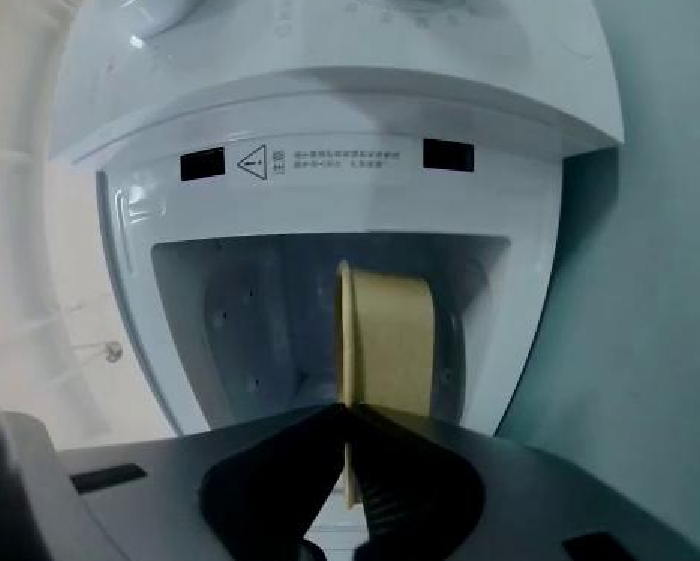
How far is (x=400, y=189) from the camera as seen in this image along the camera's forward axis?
8.7cm

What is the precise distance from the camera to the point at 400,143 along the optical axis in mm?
81

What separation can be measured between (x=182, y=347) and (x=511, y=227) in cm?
18.6

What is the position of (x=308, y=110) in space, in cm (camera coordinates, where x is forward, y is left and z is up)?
(7.6, 1.6, 6.6)

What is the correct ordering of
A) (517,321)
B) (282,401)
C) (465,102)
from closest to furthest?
(465,102) < (517,321) < (282,401)

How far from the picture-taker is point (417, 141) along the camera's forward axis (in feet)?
0.266

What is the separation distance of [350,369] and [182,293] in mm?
104

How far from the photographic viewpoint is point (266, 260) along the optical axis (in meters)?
0.298

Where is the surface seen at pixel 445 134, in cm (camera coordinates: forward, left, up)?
(7.9, -3.8, 5.9)

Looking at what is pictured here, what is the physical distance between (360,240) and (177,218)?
11.28 inches

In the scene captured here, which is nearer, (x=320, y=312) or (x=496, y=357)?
(x=496, y=357)

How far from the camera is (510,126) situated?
0.076 metres

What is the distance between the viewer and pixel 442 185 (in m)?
0.086

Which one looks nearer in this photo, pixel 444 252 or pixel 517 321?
pixel 517 321

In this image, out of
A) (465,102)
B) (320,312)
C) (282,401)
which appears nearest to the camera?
(465,102)

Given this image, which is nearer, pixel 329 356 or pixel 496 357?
pixel 496 357

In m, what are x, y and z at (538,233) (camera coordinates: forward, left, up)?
(0.092, -0.092, 0.024)

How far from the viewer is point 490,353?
11.2 centimetres

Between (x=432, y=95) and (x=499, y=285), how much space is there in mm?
93

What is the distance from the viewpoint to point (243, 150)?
0.081 meters

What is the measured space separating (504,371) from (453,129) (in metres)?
0.130

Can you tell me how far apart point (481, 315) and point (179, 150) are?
0.177m

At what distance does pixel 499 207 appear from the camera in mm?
88
